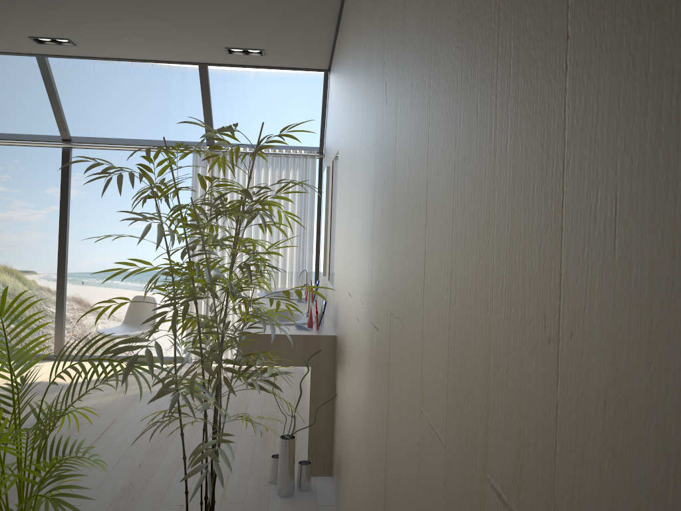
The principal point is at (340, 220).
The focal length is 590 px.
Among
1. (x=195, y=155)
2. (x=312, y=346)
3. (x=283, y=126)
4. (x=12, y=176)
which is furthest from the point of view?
(x=283, y=126)

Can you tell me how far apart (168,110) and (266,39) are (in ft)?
39.8

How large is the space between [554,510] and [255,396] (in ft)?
14.5

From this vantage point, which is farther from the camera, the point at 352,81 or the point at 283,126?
the point at 283,126

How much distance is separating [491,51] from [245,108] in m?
15.8

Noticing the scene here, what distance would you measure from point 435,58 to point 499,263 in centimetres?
49

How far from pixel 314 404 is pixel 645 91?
306 centimetres

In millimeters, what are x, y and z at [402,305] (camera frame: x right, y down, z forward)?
(133, 185, 1276)

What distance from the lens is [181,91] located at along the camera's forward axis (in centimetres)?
1581

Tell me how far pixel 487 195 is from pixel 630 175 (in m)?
0.31

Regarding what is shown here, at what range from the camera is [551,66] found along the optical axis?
0.55 metres

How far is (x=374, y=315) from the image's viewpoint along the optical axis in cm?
171

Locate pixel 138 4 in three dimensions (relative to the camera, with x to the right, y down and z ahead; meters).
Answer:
(-1.30, -1.38, 3.79)

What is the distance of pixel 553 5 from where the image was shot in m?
0.55

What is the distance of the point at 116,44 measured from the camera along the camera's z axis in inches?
183

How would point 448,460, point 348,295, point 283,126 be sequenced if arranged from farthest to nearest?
point 283,126, point 348,295, point 448,460

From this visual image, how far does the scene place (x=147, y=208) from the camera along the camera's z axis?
1559cm

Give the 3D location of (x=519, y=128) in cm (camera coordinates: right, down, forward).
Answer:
(19, -10, 62)

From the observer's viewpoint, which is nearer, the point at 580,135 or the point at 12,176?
the point at 580,135

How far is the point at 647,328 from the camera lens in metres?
0.39

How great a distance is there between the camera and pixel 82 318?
15.0 metres

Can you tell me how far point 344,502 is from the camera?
2416mm

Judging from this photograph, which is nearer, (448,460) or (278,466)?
(448,460)
